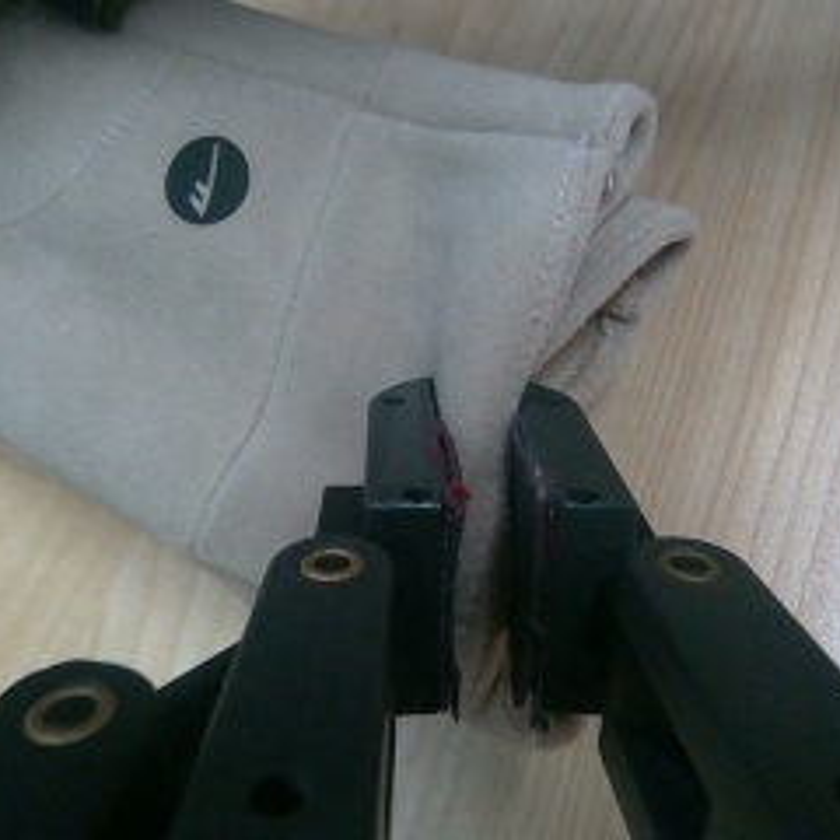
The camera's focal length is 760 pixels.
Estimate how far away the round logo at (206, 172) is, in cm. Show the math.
Physical size ≈ 1.7 cm
Edges: (206, 138), (206, 222)
Apparent size = 222 - 138 = 84 px
Depth = focal length · physical size / apparent size = 760 · 1.7 / 84 = 15.4 cm
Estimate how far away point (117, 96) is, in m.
0.155
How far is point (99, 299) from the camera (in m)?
0.155
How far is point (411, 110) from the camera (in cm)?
12.3
